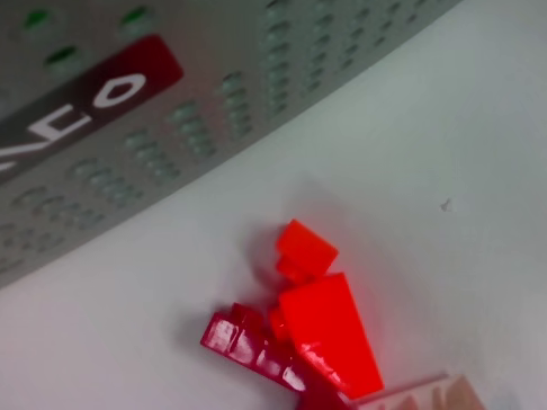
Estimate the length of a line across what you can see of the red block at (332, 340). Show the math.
True span ~ 1.8 cm
Endpoints: (299, 352), (364, 329)
Apparent span = sqrt((364 - 299)**2 + (352 - 329)**2) = 69 px
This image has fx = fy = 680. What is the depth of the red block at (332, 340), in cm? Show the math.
Distance from the camera = focal length * true span / apparent span = 680 * 1.8 / 69 = 17.7 cm
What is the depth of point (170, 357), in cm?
19.3
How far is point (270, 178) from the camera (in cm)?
20.3
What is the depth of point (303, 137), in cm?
20.6
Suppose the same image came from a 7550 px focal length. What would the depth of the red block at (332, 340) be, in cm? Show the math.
Distance from the camera = focal length * true span / apparent span = 7550 * 1.8 / 69 = 197.0 cm
